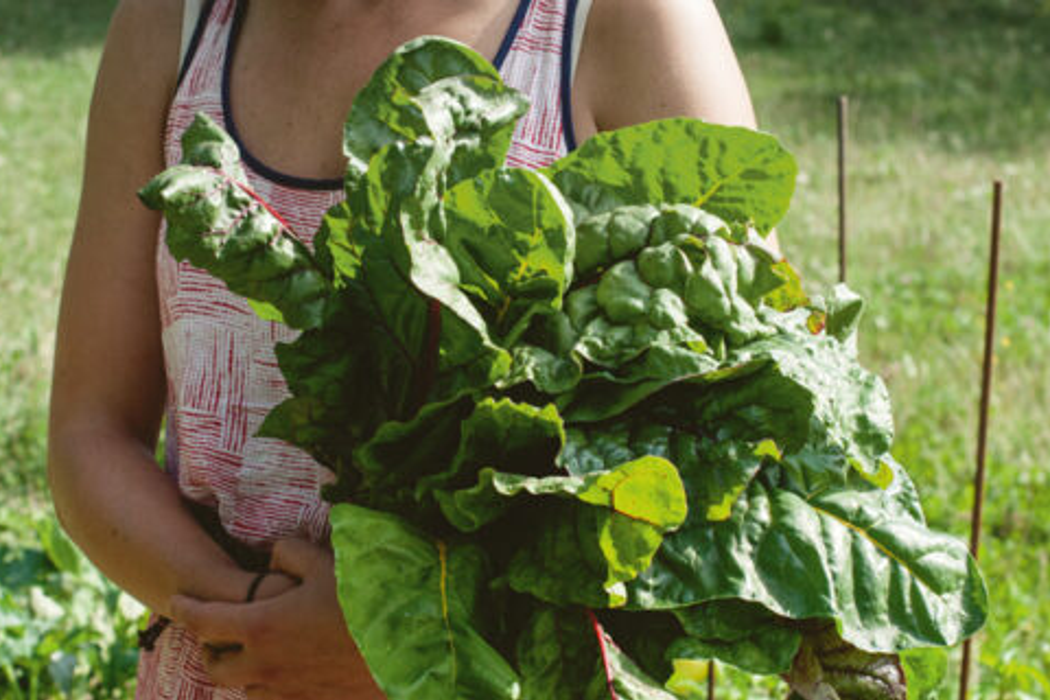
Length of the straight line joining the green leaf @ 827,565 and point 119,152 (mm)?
Around 614 millimeters.
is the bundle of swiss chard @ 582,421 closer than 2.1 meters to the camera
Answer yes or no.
Yes.
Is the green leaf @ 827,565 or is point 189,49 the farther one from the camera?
Point 189,49.
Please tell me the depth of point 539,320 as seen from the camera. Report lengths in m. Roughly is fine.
Around 1.17 meters.
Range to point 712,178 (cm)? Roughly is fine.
Around 118 centimeters.
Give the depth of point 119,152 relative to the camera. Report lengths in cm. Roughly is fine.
Around 148 centimeters.
